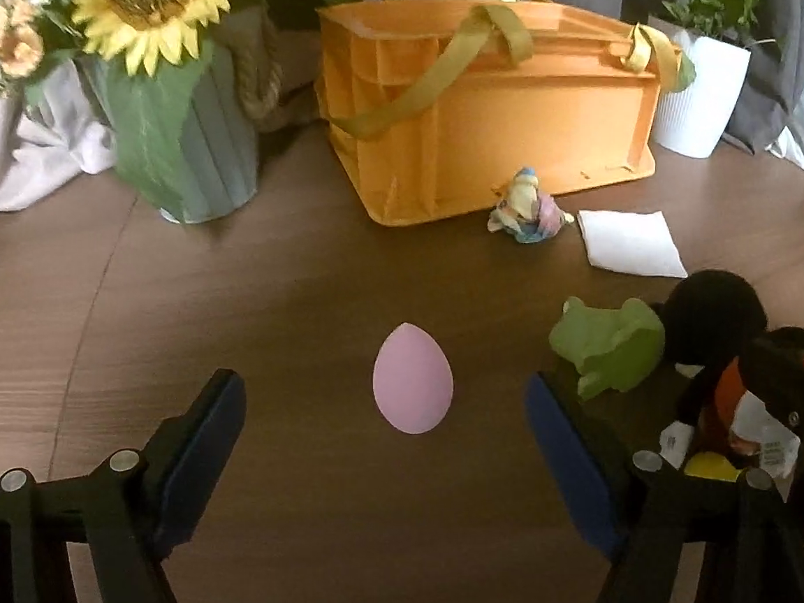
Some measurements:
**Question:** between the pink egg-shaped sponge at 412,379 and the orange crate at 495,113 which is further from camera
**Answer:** orange crate

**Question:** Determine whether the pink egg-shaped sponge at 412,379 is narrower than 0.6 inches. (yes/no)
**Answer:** no

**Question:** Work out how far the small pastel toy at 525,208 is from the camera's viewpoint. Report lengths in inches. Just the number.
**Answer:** 10.9

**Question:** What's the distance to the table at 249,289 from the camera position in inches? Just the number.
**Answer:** 10.7

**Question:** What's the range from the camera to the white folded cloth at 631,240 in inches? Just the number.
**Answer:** 11.4

